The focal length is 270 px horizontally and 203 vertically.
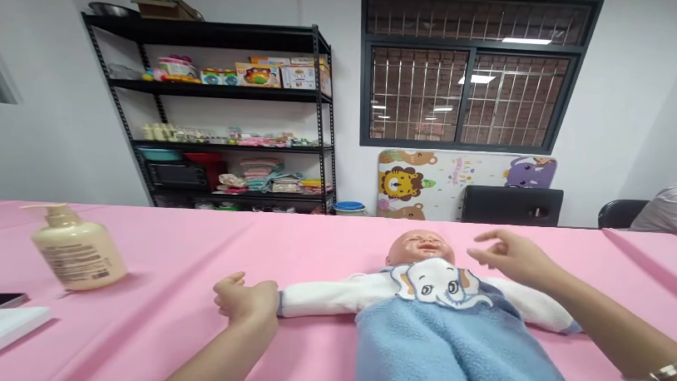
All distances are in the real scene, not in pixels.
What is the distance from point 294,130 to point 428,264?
91.15 inches

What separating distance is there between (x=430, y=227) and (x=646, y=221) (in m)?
1.015

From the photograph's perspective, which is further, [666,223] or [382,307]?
[666,223]

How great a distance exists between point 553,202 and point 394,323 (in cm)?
275.7

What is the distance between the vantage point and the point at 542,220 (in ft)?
7.058

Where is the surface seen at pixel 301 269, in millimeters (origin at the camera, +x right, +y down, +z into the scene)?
(-65, 189, 483)

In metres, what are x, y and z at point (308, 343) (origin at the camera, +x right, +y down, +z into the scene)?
(-0.039, 0.250, 0.312)

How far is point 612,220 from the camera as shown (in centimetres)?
101.2

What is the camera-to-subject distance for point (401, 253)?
1.294ft

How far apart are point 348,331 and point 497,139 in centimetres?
283.1

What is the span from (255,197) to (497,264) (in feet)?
8.268

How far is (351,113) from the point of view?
229.1cm

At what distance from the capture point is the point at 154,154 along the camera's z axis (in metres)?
2.708

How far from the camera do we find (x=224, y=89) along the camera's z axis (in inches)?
95.73

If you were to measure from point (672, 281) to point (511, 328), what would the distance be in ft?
1.610

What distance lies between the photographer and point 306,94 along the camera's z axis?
6.603 feet

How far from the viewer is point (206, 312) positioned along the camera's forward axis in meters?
0.400

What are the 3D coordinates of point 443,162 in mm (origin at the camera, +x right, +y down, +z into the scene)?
(923, -335, 2272)

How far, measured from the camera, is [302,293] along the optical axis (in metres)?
0.360
